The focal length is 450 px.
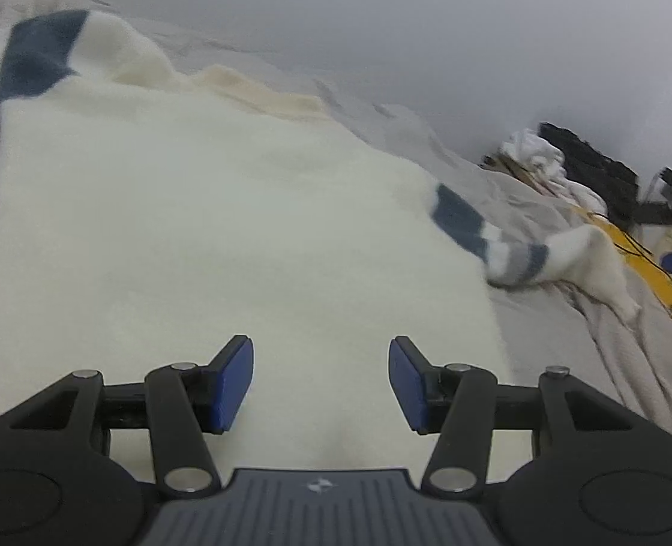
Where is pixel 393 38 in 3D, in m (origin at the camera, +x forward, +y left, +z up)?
(1.222, -0.182, 0.711)

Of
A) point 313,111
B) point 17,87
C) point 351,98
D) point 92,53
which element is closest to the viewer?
point 17,87

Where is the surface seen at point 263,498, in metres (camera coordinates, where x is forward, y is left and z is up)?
(0.059, 0.010, -0.033)

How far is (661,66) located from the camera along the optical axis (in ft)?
3.704

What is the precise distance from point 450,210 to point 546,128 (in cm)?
88.0

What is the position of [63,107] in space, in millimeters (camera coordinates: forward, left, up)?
(330, 246, 147)

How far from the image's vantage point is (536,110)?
1291mm

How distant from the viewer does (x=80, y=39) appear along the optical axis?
0.375 m

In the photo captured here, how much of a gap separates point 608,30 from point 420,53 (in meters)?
0.665

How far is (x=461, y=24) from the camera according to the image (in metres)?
1.174

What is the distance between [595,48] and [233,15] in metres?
1.185

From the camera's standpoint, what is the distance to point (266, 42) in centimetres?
125.5

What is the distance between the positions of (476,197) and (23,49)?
72.5 centimetres

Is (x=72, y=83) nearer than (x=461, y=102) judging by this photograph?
Yes

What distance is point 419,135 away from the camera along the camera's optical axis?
86.4 cm

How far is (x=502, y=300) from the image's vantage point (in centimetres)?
54.1

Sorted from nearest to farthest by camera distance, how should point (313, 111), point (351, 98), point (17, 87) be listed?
point (17, 87) → point (313, 111) → point (351, 98)

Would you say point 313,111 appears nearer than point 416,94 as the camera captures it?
Yes

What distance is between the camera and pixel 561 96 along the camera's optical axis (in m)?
1.252

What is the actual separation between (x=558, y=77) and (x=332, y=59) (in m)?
0.743

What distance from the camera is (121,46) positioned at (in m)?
0.428

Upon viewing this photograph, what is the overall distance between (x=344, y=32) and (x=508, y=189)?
741 mm

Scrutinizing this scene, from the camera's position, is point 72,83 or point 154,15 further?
point 154,15
